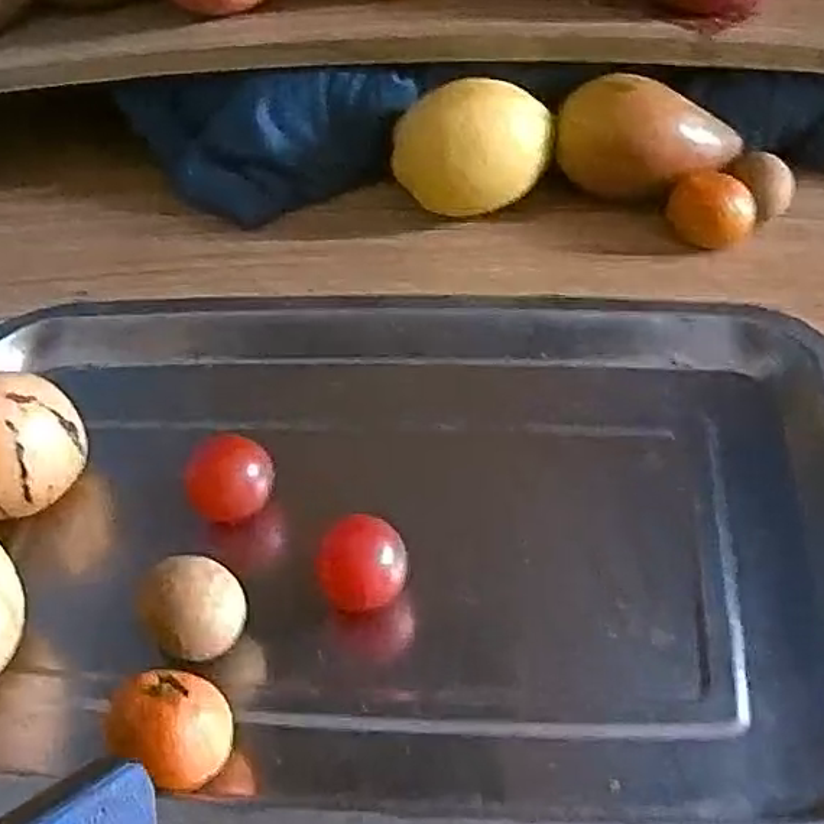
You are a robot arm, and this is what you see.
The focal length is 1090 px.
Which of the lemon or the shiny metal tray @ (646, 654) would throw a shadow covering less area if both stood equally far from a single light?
The lemon.

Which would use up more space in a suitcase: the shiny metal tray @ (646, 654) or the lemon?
The shiny metal tray.

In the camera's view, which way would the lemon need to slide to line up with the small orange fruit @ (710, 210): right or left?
Right.

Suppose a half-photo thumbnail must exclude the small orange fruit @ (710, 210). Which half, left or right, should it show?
Left.

